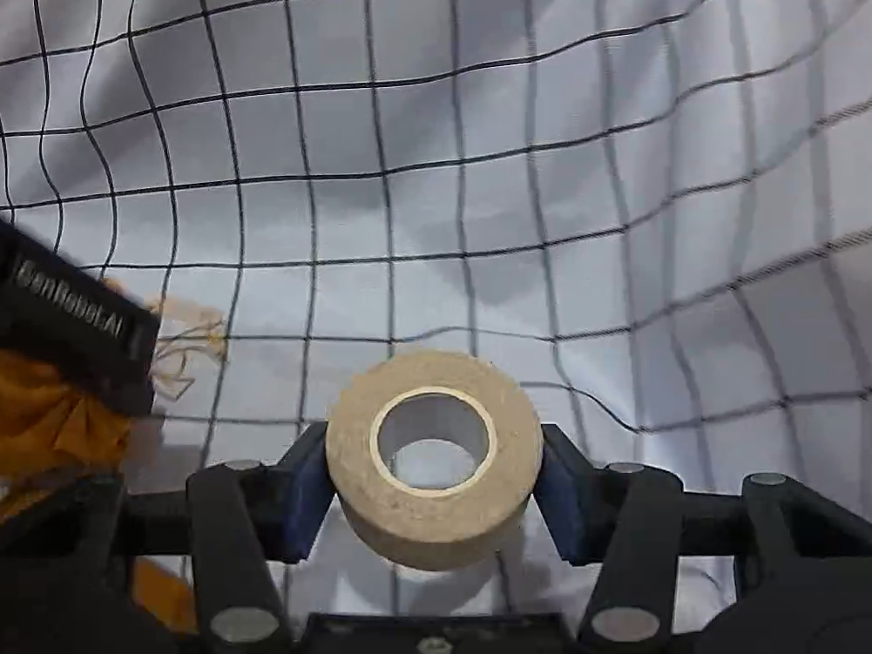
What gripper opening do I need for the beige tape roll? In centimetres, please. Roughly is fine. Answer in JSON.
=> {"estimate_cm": 4}
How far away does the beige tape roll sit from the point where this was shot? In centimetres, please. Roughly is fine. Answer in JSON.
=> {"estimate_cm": 13}
